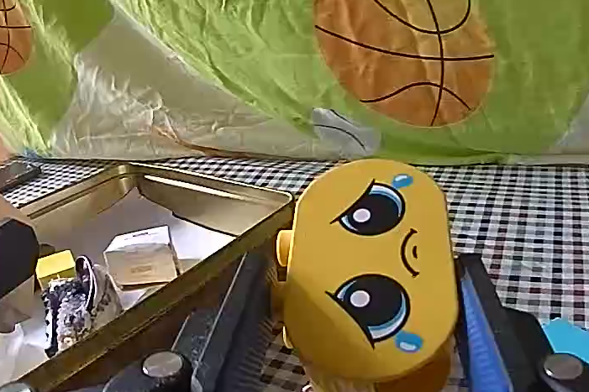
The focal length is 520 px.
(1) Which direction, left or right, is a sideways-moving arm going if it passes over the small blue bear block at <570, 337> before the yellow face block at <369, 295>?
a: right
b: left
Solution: b
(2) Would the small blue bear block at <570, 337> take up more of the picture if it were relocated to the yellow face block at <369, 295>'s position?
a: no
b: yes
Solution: b
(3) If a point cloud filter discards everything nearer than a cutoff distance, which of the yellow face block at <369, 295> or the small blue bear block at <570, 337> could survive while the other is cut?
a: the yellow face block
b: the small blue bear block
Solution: b
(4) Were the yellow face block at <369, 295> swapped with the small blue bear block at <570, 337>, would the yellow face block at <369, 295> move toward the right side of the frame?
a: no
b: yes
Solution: b
